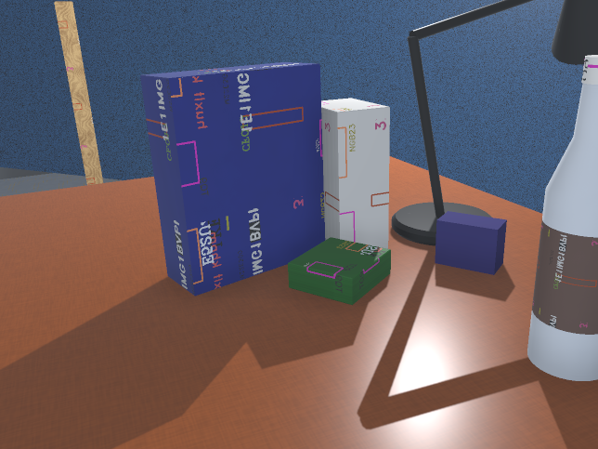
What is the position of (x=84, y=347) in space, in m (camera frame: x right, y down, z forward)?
(-0.189, 0.108, 0.489)

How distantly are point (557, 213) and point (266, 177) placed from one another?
0.299 m

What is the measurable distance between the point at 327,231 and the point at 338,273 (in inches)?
5.41

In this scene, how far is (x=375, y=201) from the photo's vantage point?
64.0cm

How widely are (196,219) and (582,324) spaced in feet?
1.151

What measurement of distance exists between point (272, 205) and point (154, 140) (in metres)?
0.140

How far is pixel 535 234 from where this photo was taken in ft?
2.262

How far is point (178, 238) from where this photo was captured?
0.569m

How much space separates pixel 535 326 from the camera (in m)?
0.427

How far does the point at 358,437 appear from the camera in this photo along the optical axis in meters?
0.367

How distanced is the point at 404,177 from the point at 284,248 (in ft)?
1.347

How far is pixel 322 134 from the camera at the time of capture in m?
0.636

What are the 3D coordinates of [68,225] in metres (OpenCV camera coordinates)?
(-0.332, 0.001, 0.803)

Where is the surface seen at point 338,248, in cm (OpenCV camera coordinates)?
(4.3, 2.6, 59.9)

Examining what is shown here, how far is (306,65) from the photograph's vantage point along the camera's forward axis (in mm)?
585

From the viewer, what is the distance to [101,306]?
561 millimetres

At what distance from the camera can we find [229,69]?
22.51 inches
